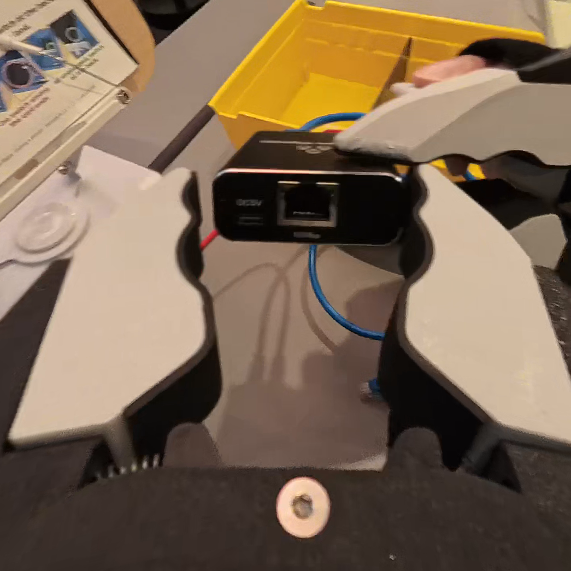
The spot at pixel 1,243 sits 47.9 cm from the camera.
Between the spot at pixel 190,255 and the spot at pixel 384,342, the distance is 4.4 cm.
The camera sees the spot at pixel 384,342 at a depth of 9.4 cm.
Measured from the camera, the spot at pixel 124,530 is 5.5 cm away.
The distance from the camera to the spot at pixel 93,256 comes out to 9.2 cm.
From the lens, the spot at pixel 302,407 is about 37.8 cm away.
